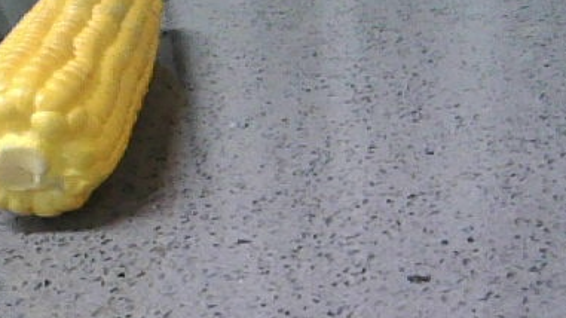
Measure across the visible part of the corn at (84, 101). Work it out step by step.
Physical size: about 5.0 cm
Edges: (6, 36), (128, 137)
Size in pixels = sqrt((128 - 6)^2 + (137 - 36)^2) = 158 px
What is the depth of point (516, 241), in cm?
21.1
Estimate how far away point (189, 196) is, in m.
0.240
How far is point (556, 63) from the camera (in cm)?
30.1
